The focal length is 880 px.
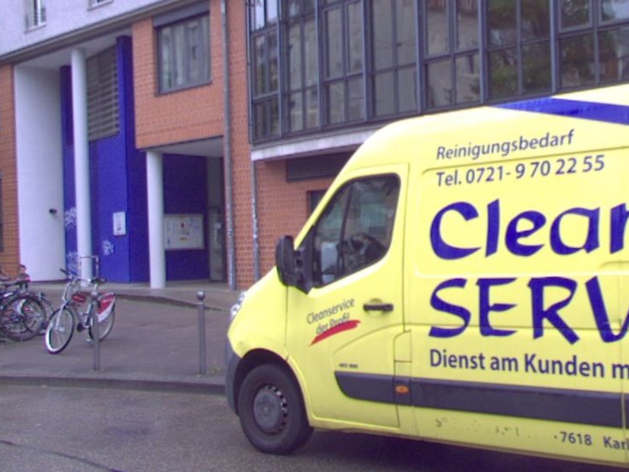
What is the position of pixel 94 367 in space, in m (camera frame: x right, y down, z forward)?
(-2.68, 1.58, 11.09)

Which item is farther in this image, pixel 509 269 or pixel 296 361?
pixel 296 361

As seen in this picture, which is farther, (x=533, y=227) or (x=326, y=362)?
(x=326, y=362)

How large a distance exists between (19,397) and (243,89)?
11386 mm

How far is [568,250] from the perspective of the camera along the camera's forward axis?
16.2 ft

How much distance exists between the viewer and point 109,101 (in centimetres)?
2653

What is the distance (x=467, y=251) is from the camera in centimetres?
542

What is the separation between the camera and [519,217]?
5188 mm

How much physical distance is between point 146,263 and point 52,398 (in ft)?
48.0

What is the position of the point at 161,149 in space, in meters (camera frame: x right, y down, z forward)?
(-3.87, -2.16, 23.02)

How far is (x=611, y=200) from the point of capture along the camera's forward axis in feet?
15.7

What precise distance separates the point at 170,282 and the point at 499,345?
2101cm

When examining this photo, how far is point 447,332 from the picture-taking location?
216 inches

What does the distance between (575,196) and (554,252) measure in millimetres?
337

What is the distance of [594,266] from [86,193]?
75.9ft

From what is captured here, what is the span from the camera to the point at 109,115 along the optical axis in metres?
26.7

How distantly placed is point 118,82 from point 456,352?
26.2 m

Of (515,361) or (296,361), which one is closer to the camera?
(515,361)

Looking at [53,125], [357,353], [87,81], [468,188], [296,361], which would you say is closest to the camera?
[468,188]

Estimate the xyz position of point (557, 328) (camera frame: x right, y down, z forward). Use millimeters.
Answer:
(1388, 507, 4923)

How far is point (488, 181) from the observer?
17.7ft

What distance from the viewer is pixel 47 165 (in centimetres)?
2950

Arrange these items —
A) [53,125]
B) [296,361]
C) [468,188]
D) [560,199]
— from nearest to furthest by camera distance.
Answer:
[560,199] < [468,188] < [296,361] < [53,125]
